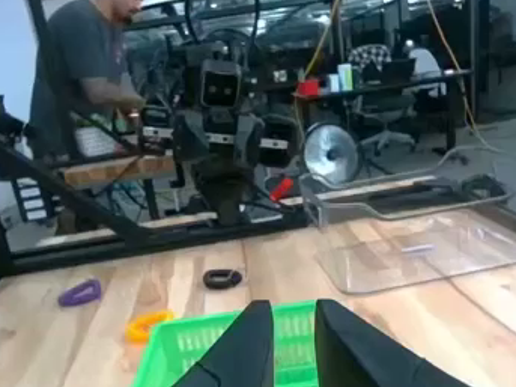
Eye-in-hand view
<question>Shift the hand to face the green basket at <185, 336>: how much over and up or down? A rough figure will do. Answer in a sentence.</question>
<answer>The gripper is lined up with the green basket at <185, 336> once it moves 69 millimeters to the left and 162 millimeters down.</answer>
<question>Range to the green basket at <185, 336>? A rough figure will do. Answer in a sentence.</question>
<answer>By my estimate, the green basket at <185, 336> is 409 millimeters from the camera.</answer>
